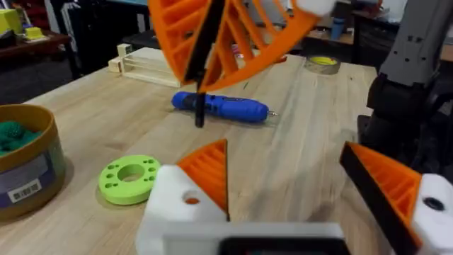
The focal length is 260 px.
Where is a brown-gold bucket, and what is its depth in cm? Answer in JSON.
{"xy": [32, 165], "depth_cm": 30.3}
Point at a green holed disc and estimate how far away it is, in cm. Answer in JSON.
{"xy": [128, 176], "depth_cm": 39.1}
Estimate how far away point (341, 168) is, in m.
0.43
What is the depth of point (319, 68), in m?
0.78
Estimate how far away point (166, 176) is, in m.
0.14
